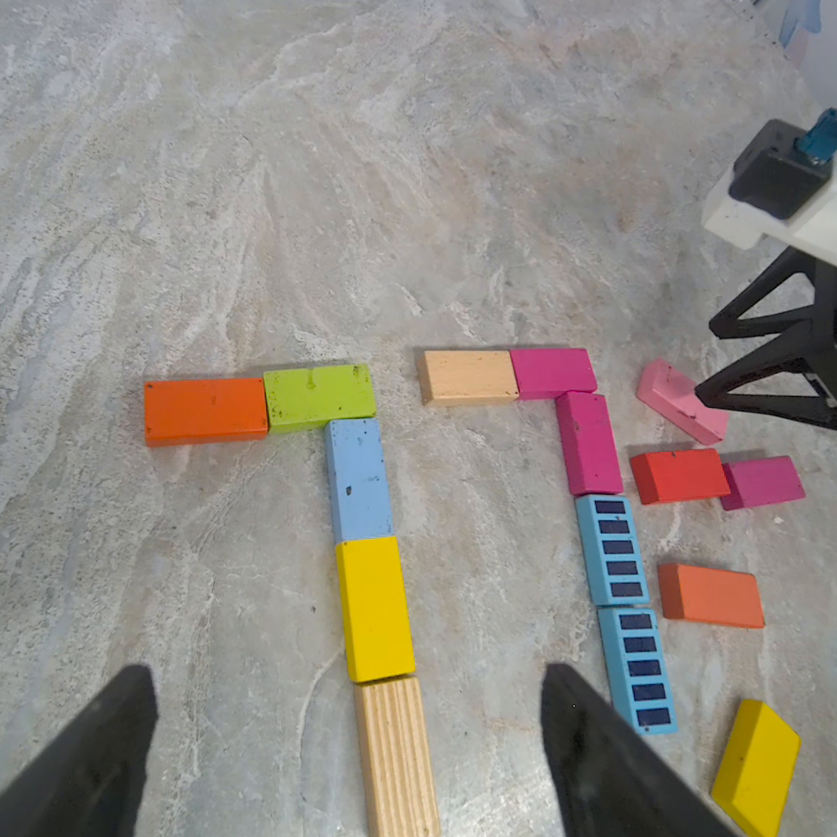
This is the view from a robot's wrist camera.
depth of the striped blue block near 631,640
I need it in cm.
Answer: About 29.2 cm.
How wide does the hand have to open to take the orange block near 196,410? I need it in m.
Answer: About 0.031 m.
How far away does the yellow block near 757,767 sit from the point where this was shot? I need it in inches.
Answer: About 11.2 in from the camera.
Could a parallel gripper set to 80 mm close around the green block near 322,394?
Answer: yep
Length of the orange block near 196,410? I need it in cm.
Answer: I'd put the orange block near 196,410 at 6.0 cm.
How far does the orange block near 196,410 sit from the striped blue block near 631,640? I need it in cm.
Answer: About 26.4 cm.
